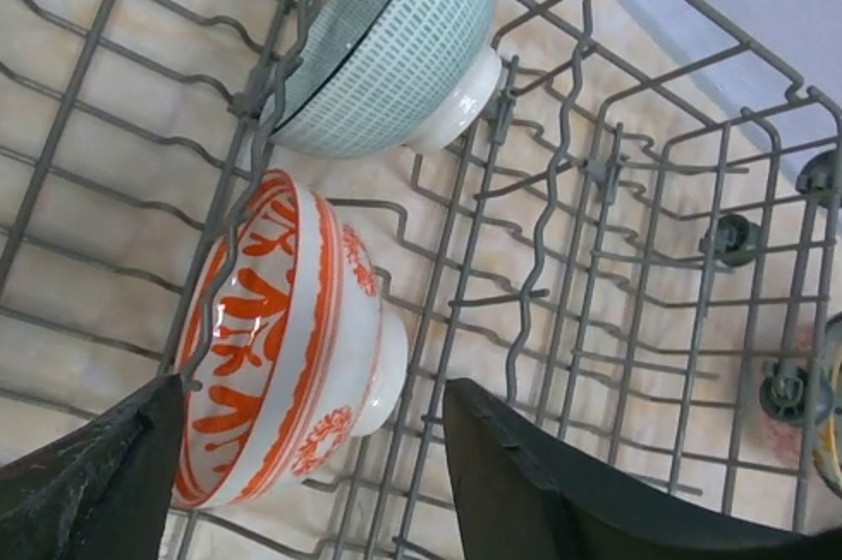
Q1. Check the distance from my fingertips to the pale green bowl at column 390, row 35.
1) 114 mm 2) 244 mm 3) 54 mm 4) 520 mm
A1. 1)

